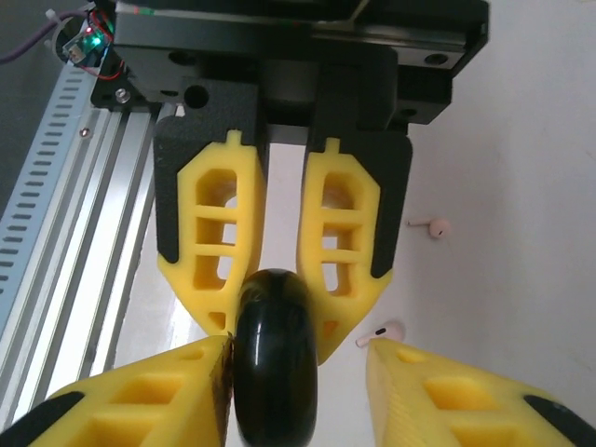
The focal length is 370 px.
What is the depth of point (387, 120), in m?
0.091
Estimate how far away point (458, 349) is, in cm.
26.0
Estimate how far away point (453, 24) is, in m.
0.091
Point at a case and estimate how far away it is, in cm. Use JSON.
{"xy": [272, 364], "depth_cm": 7.6}
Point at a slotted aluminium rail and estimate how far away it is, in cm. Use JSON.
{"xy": [65, 186], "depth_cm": 33.0}
